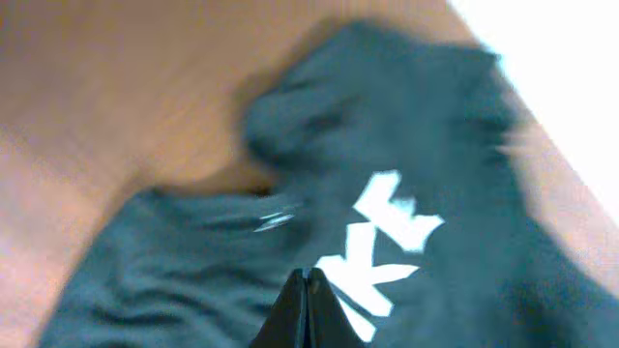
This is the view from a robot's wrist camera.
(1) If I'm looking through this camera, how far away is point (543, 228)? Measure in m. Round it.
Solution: It's 0.45 m away.
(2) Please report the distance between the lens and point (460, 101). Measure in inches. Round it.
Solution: The camera is 16 in from point (460, 101).
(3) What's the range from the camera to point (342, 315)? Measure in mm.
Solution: Approximately 66 mm.
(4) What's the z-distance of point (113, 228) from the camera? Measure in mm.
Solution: About 239 mm.
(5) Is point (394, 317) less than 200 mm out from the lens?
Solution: no
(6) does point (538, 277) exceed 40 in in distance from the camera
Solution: no
